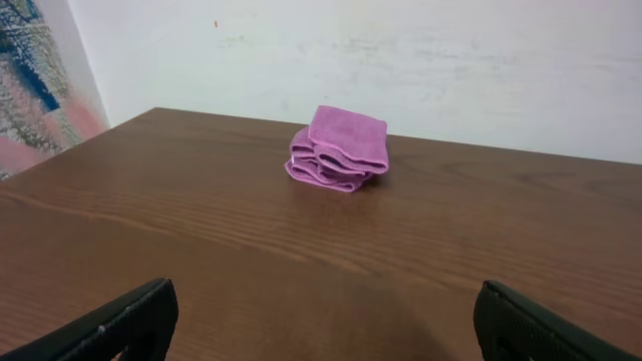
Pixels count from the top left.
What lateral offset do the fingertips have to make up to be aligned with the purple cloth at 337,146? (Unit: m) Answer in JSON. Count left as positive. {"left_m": -0.017}
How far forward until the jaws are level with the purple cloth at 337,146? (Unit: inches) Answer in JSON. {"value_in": 12.6}
